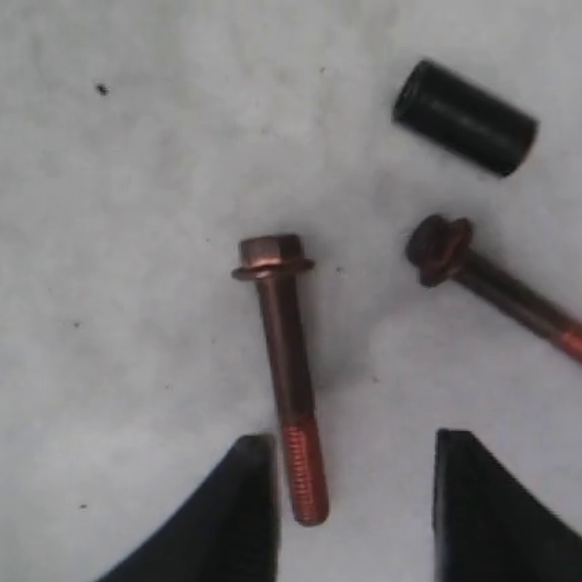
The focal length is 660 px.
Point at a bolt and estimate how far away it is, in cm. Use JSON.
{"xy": [274, 262], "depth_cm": 14.8}
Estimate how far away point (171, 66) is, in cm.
15.3
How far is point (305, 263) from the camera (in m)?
0.15
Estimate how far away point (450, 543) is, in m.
0.10
